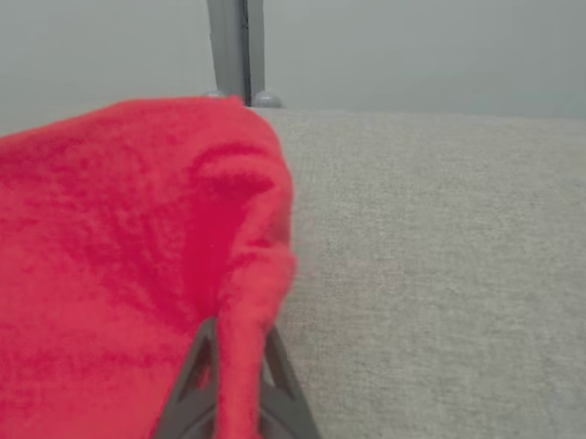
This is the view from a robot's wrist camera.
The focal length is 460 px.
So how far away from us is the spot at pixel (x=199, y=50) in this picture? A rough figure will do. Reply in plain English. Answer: About 590 mm.
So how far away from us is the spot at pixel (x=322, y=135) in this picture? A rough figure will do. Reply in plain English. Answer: About 257 mm.
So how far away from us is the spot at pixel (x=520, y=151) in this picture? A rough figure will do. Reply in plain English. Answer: About 246 mm.
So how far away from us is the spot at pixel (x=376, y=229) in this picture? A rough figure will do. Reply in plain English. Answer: About 186 mm.
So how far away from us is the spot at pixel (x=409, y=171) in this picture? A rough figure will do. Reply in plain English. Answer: About 226 mm.
